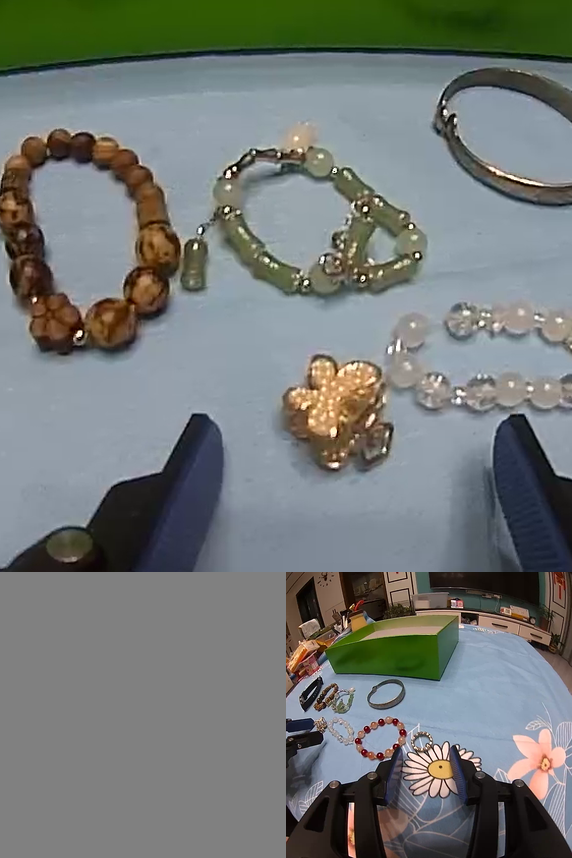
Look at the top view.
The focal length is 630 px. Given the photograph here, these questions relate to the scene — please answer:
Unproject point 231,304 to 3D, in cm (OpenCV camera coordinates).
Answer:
(-1.3, 0.4, 15.0)

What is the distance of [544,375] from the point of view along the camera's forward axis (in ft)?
0.467

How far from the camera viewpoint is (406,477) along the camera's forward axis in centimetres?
12.8

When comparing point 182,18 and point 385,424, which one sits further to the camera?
point 182,18

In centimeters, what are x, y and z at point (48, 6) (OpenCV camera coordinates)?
(-7.9, -8.9, 17.9)

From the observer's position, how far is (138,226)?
0.162m

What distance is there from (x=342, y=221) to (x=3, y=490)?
10.9cm

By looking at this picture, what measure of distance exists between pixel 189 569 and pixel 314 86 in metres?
0.154

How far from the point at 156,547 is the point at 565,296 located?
12.5 centimetres

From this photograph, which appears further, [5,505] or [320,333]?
[320,333]

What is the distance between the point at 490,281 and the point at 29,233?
0.120 m

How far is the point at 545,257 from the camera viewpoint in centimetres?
16.3

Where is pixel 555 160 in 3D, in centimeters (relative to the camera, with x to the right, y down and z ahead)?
(8.7, -4.1, 18.7)

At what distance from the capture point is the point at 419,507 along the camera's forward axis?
0.406 ft

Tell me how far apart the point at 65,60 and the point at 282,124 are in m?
0.082

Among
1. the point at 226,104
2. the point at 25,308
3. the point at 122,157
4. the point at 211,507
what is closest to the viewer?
the point at 211,507

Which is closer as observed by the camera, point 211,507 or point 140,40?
point 211,507

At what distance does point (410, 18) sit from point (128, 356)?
0.485ft

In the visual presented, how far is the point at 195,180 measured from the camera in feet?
0.565

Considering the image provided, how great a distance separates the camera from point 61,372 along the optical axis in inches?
5.40

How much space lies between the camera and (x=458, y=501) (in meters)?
0.125

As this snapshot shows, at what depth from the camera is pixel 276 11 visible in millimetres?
194

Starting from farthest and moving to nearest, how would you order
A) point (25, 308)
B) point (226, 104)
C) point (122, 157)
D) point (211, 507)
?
point (226, 104) → point (122, 157) → point (25, 308) → point (211, 507)
